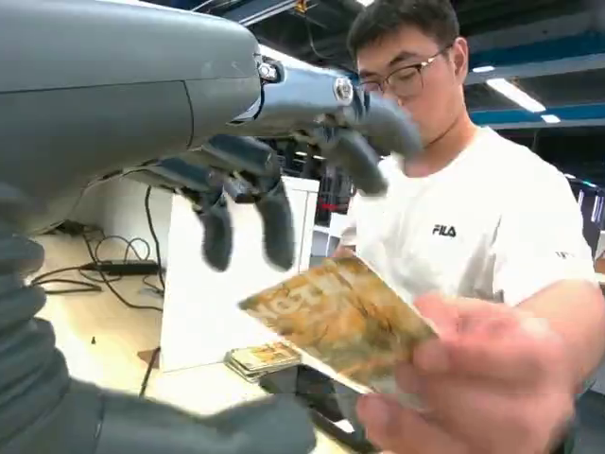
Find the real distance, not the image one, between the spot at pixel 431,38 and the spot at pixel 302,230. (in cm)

33.0

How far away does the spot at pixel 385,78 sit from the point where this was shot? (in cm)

60.8

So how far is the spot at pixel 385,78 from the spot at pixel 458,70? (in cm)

11.9

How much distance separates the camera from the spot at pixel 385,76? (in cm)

60.6

